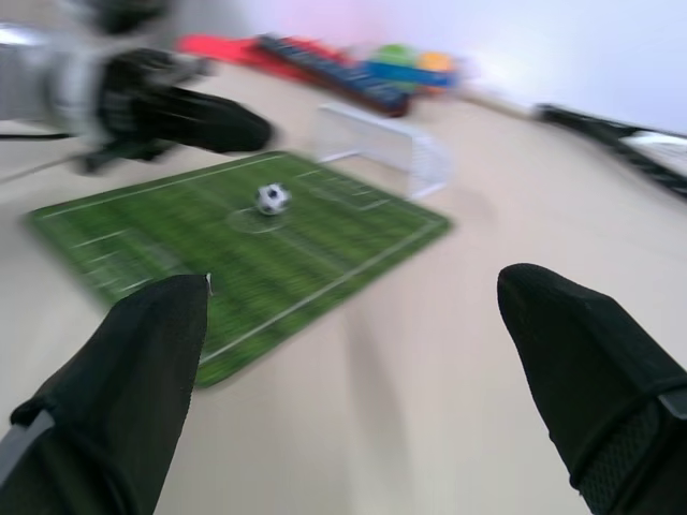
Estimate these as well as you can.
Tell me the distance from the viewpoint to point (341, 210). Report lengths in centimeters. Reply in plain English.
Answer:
The z-distance from the camera to point (341, 210) is 33.3 centimeters.
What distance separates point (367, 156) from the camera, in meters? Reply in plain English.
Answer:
Point (367, 156) has a depth from the camera of 0.436 meters.
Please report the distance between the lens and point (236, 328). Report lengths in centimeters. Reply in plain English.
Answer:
The range from the camera to point (236, 328) is 20.5 centimeters.
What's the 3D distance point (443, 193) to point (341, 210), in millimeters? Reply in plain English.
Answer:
The real-world distance between point (443, 193) and point (341, 210) is approximately 108 millimeters.
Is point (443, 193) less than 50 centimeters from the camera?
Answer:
Yes
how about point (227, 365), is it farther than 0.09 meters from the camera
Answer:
Yes
